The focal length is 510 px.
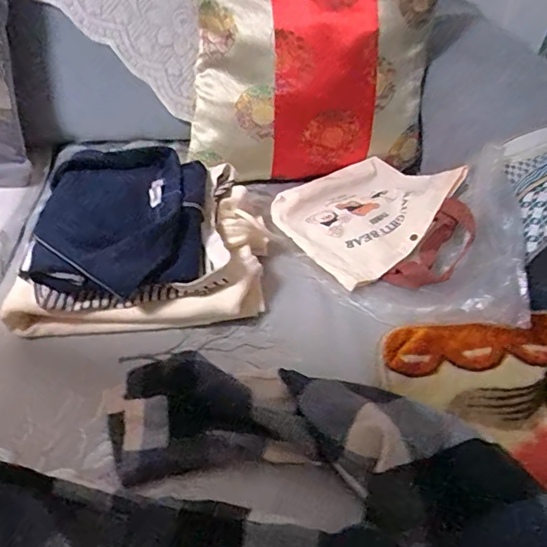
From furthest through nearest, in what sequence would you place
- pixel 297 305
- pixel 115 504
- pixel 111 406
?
pixel 297 305, pixel 111 406, pixel 115 504

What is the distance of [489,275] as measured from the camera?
24.08 inches

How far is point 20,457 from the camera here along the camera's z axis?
511mm

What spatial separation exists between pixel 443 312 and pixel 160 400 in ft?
1.131

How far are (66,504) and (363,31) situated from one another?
31.45 inches

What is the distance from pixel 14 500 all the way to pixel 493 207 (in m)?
0.637

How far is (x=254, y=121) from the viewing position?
2.846ft

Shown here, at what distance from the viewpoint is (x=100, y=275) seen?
59.6cm

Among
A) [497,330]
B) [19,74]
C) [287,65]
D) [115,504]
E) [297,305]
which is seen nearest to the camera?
[115,504]

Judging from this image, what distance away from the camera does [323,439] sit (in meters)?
0.484

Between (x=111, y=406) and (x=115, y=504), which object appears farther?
(x=111, y=406)

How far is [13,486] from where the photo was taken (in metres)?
0.472

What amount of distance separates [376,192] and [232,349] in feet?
1.292

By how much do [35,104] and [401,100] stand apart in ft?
2.266

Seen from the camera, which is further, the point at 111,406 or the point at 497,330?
the point at 497,330

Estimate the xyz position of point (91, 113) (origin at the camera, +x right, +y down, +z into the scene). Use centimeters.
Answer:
(-35.1, -30.9, 97.8)

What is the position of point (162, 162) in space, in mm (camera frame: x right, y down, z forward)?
(-159, -158, 721)

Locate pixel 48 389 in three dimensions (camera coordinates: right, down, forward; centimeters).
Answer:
(-25.9, 13.3, 58.2)

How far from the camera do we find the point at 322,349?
62.6 cm

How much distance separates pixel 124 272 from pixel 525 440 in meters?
0.474

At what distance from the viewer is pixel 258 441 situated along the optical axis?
505 mm

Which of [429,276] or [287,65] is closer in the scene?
[429,276]

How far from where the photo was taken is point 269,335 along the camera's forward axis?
0.649 metres
